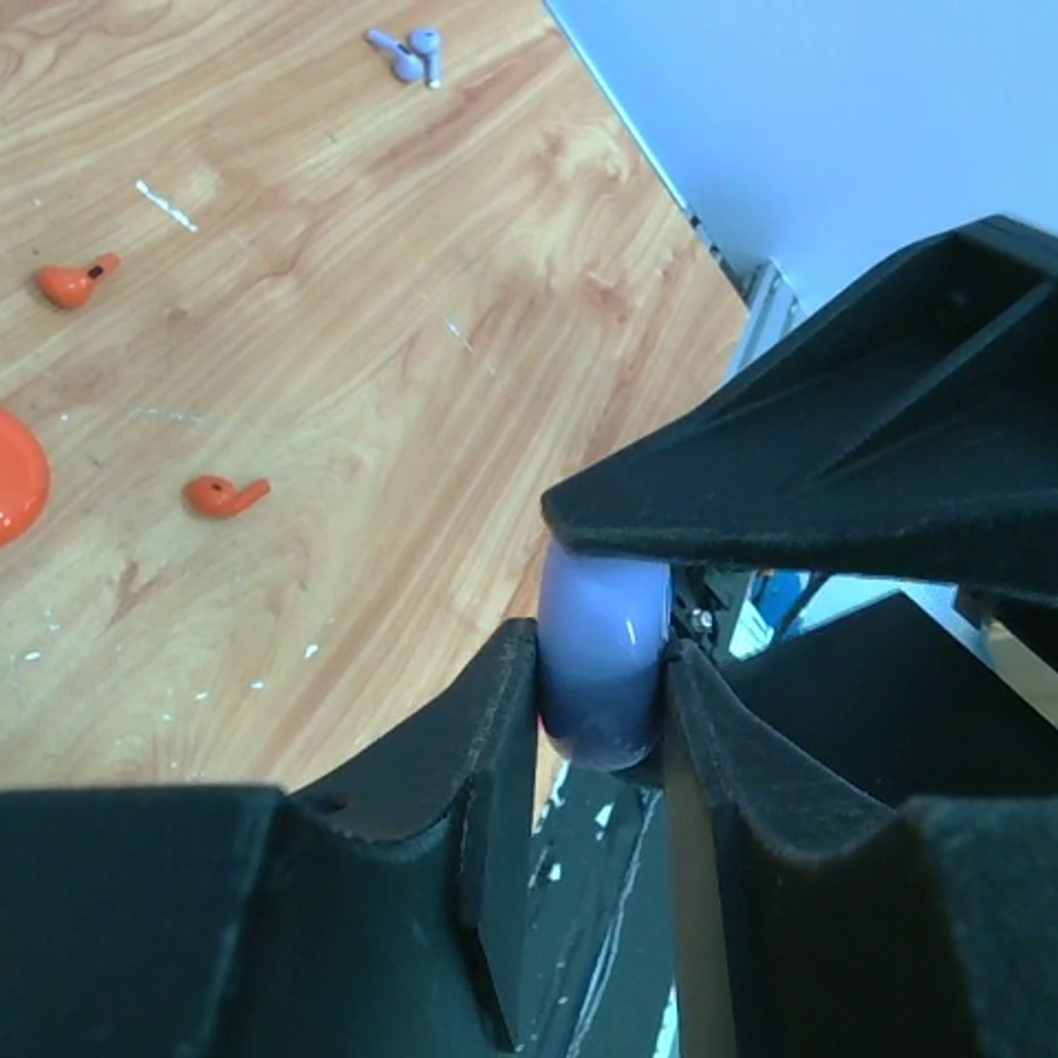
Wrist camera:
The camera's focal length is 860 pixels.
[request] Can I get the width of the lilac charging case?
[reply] About 1.8 cm across.
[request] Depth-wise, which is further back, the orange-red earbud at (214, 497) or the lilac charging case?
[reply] That would be the orange-red earbud.
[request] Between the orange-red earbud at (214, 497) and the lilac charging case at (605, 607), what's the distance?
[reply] 23.7 cm or so.
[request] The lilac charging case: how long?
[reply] Approximately 3.3 cm.
